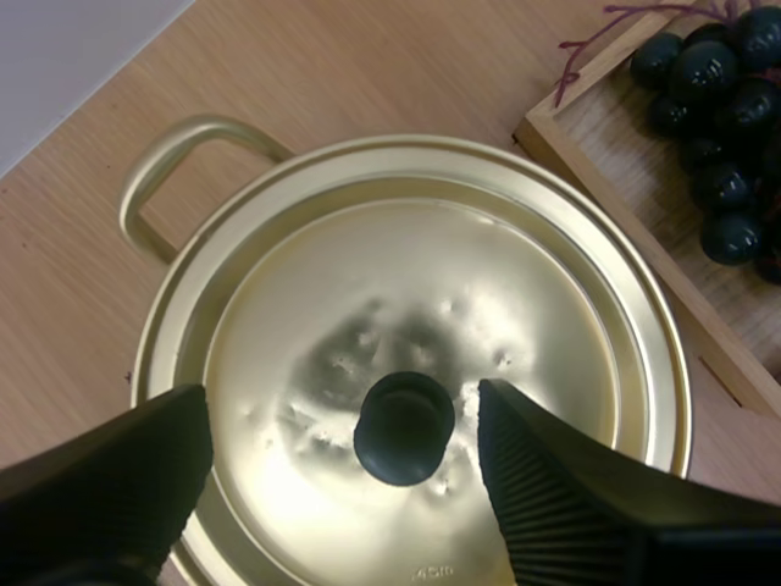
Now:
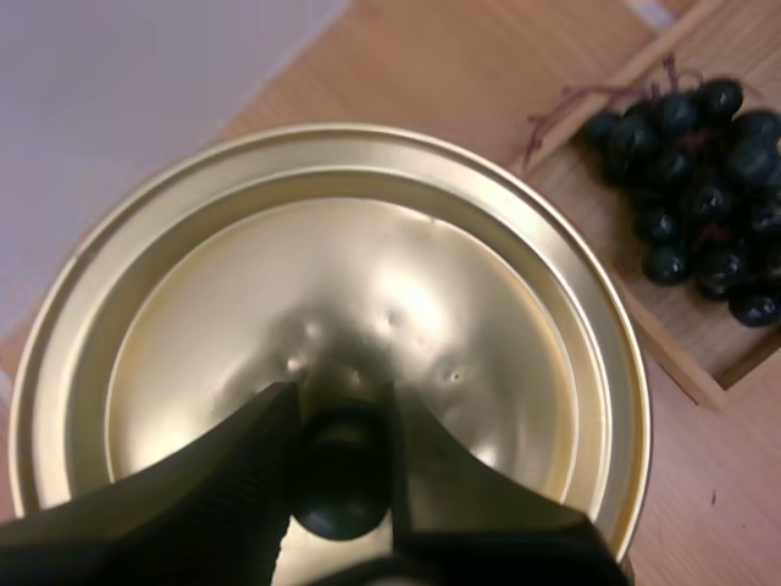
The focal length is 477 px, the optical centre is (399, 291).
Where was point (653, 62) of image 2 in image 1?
out of view
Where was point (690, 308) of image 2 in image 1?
[744, 291]
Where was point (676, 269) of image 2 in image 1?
[749, 243]
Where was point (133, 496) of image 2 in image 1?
on the gripper
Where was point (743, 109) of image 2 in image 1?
out of view
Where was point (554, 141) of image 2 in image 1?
[591, 75]
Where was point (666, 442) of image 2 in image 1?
[703, 449]
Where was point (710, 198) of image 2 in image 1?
out of view
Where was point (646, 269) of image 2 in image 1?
[705, 243]
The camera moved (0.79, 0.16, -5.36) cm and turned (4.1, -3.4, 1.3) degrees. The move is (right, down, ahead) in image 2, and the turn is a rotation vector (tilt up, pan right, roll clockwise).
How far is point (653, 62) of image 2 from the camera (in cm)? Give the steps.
Match in image 1: out of view, so can't triangulate
Depth by eye ≈ 24.0 cm
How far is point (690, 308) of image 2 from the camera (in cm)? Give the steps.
Match in image 1: (744, 291)
Lens distortion: small
With the camera's turn undone = (744, 291) rotated by (-4.1, 3.4, -1.3) degrees = (790, 317)
Shift in x = 790 - 690 = 100 px
Pixels from centre = 790 - 399 = 391 px
Depth = (focal length * move right - pixels from centre * move ahead) / shift = (477 * 0.79 - 391 * (-5.36)) / 100 = (376.83 - (-2095.76)) / 100 = 2472.59 / 100 = 24.7 cm
